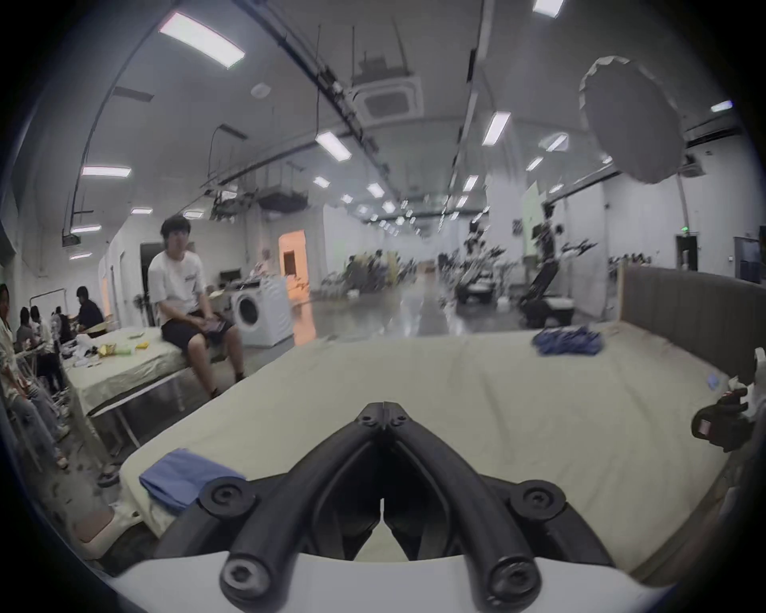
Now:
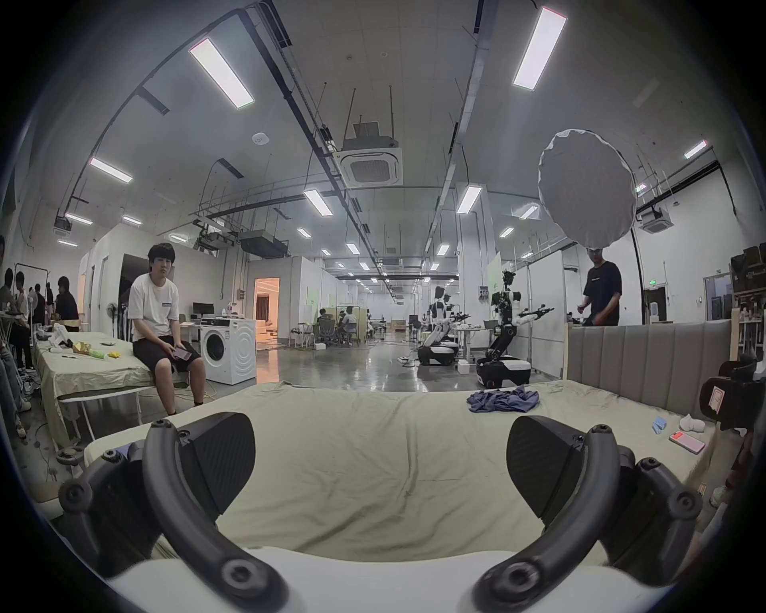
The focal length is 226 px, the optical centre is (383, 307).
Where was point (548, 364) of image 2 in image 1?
[589, 303]
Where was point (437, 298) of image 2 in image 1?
[471, 234]
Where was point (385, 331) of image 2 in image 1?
[415, 272]
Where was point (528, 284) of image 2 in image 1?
[567, 218]
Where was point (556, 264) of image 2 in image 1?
[595, 196]
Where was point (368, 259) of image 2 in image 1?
[392, 200]
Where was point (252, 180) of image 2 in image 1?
[258, 138]
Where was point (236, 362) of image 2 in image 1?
[272, 322]
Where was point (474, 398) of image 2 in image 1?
[541, 340]
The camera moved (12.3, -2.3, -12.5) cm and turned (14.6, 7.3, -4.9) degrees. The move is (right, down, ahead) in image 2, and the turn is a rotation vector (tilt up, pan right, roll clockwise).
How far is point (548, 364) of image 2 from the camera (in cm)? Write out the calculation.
Match in image 1: (589, 303)
Lens distortion: too large to triangulate
Depth ≈ 272.3 cm
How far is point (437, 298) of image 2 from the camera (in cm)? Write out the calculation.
Match in image 1: (471, 234)
Lens distortion: too large to triangulate
Depth ≈ 456.9 cm
